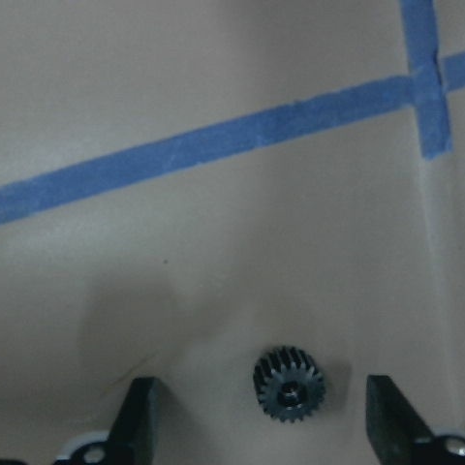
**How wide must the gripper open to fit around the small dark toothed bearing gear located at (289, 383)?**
~2.1cm

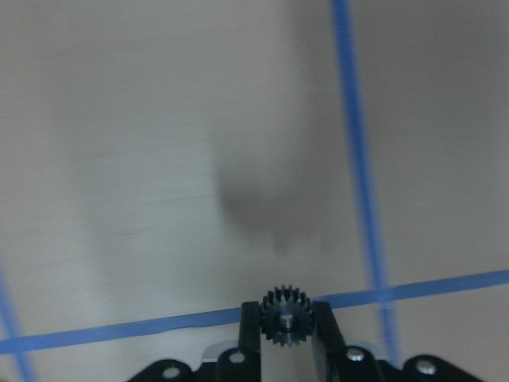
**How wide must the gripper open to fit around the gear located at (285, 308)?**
~2.0cm

